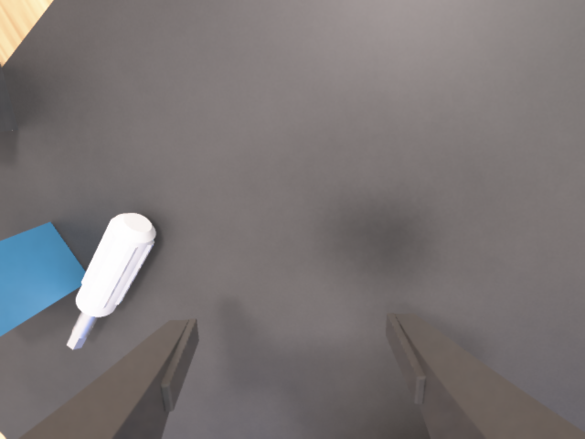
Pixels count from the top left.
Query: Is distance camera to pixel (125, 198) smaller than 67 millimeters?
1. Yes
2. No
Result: 2
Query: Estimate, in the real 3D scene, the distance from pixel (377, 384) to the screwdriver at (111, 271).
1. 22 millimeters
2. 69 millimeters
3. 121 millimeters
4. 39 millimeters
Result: 3
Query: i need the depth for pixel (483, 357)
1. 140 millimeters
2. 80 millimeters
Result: 1
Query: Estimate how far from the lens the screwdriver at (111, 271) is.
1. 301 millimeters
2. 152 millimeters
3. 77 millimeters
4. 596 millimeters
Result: 2
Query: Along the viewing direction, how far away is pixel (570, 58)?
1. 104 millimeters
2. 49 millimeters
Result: 1
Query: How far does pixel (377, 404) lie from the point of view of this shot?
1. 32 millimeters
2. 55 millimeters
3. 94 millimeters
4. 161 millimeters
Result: 4
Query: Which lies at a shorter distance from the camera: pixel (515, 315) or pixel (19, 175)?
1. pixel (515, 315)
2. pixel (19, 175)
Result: 1
